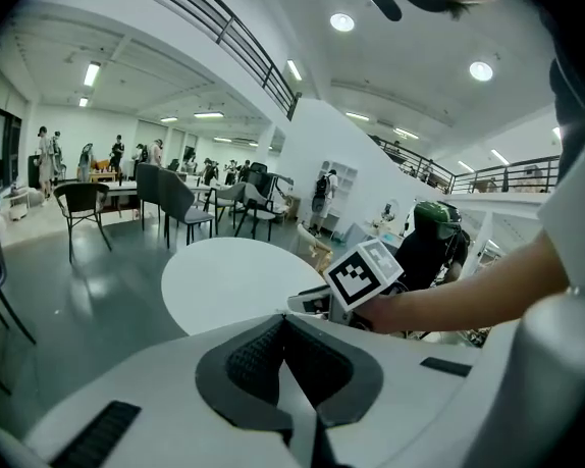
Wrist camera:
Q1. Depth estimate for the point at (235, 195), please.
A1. 6.6 ft

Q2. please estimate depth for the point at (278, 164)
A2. 15.0 ft

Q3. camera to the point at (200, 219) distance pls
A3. 4.4 ft

